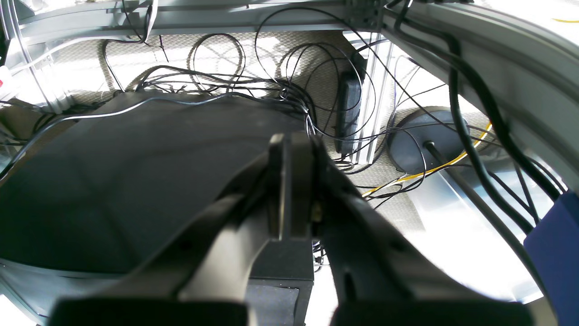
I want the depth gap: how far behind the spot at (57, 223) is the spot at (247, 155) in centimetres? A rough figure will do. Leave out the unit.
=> 12
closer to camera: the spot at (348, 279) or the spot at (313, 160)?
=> spot at (348, 279)
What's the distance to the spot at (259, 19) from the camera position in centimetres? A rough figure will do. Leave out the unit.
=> 48
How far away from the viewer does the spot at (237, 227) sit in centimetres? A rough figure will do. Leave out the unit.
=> 8
